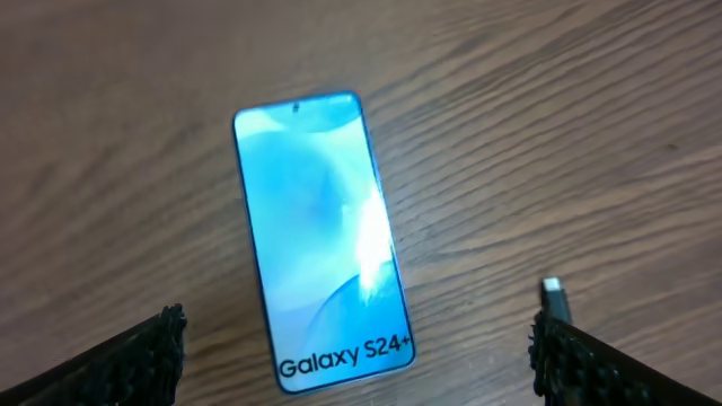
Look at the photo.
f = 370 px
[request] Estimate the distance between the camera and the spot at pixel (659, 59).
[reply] 9.6in
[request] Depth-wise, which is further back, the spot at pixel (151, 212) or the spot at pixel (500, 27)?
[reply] the spot at pixel (500, 27)
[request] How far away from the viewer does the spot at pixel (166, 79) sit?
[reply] 8.5in
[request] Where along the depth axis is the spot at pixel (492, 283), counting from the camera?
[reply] 8.4in
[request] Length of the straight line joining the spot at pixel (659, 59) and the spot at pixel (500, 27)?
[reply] 4.4in
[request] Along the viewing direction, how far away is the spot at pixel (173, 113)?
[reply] 8.4in
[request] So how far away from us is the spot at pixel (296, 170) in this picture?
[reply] 8.1in
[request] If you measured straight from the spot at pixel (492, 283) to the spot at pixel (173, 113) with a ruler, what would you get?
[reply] 8.3in
